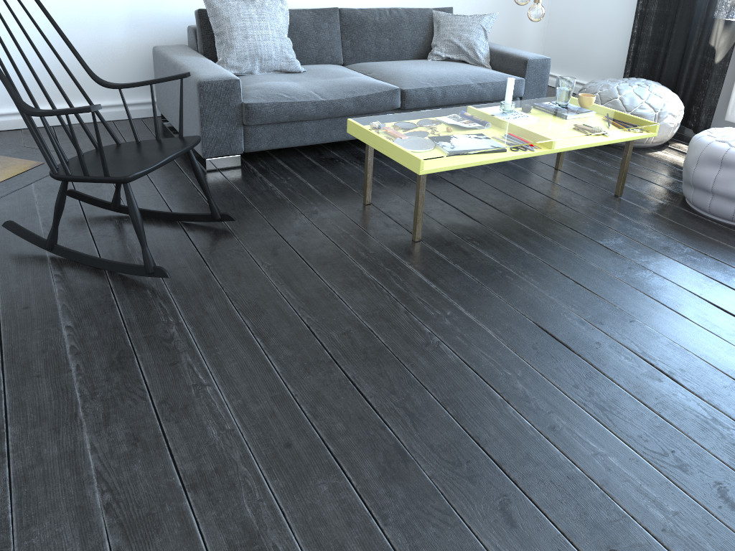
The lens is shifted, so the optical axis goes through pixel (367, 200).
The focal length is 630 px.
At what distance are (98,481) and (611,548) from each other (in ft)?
3.76

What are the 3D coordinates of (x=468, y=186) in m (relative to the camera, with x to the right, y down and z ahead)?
(0.52, -0.07, 3.27)

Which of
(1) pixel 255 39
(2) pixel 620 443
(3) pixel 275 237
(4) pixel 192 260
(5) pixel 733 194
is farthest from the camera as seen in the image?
(1) pixel 255 39

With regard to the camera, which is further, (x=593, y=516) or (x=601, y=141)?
(x=601, y=141)

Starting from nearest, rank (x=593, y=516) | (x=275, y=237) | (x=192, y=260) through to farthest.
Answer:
(x=593, y=516) → (x=192, y=260) → (x=275, y=237)

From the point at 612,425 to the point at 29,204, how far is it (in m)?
2.50

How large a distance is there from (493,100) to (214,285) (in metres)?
2.45

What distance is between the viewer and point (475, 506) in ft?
4.70

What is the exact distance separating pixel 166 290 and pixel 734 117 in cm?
391

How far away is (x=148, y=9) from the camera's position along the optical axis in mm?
3932

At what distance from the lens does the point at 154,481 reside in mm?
1459

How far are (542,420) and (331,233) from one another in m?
1.25

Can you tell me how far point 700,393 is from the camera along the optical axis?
6.02 ft

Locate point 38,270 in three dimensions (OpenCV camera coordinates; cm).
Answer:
(-120, 25, 230)

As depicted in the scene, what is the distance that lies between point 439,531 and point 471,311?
90cm

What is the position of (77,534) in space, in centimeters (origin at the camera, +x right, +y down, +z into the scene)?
(-61, 70, 132)

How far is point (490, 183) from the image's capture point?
333 cm

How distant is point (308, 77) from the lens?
375 centimetres

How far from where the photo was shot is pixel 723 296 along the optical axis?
236 centimetres

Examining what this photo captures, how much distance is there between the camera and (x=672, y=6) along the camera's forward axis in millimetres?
4380

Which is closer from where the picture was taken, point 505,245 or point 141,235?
point 141,235

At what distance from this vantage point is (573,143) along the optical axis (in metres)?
2.85

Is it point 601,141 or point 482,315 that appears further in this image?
point 601,141
